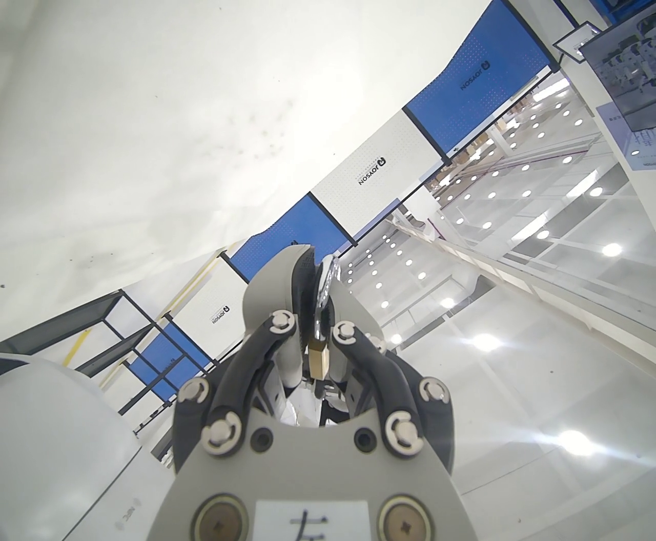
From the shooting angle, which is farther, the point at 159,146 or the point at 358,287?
the point at 358,287

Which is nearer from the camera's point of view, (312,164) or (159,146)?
(159,146)

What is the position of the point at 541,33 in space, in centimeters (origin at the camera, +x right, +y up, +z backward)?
(225.2, 240.8, -212.3)

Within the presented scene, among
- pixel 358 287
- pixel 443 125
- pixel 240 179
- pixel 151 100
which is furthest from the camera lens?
pixel 358 287

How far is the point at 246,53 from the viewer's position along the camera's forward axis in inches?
4.65

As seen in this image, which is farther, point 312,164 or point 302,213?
point 302,213

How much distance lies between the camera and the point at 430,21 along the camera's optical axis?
23.7cm

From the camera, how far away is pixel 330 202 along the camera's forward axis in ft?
10.381

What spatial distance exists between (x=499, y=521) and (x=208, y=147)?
30.503ft

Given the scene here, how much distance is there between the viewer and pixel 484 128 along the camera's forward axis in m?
2.594

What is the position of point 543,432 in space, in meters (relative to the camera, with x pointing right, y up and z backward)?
(5.616, -4.042, -5.612)

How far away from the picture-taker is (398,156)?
111.66 inches

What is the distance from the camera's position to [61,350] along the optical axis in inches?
85.62

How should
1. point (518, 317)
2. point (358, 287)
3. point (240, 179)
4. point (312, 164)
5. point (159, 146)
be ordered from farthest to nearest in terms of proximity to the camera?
point (358, 287) → point (518, 317) → point (312, 164) → point (240, 179) → point (159, 146)

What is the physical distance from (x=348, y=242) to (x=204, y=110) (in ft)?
10.525

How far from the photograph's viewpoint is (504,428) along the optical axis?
6390mm

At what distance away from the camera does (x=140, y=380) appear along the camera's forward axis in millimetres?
5190

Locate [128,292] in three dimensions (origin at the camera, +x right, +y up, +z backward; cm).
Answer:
(-182.5, -20.3, -227.8)

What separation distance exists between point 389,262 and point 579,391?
7.452 metres

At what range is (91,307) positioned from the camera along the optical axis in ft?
5.835

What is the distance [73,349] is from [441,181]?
12.616 meters

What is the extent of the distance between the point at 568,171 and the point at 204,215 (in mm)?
11876

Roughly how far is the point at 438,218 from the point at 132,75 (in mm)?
11246
